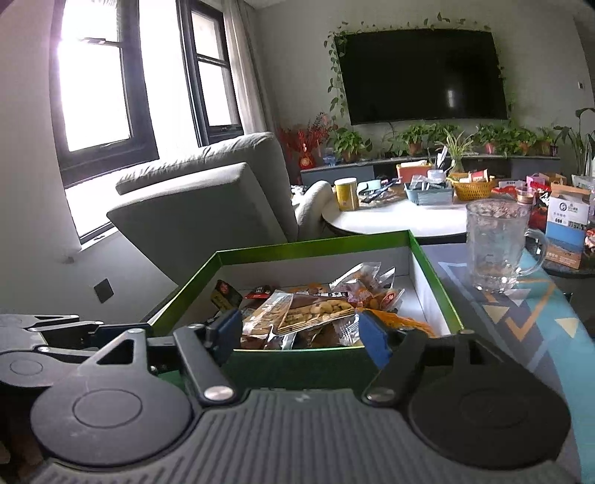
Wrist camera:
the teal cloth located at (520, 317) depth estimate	22 cm.
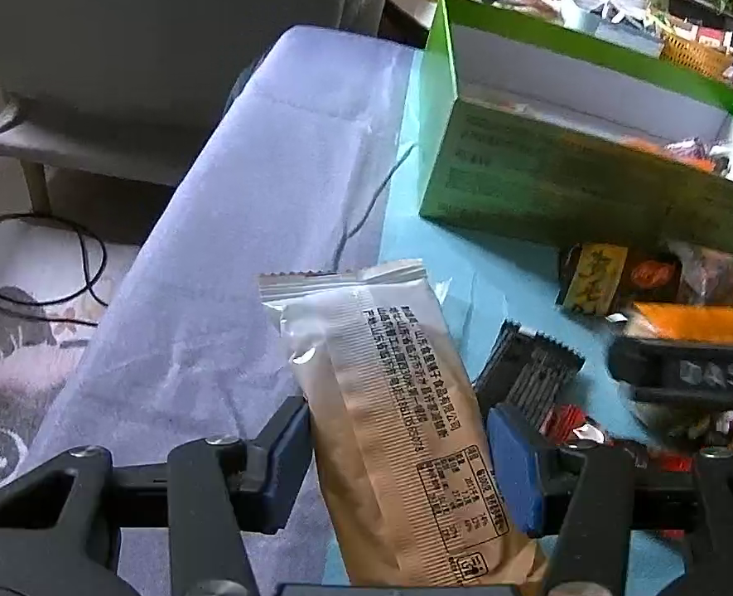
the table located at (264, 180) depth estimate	30 cm.
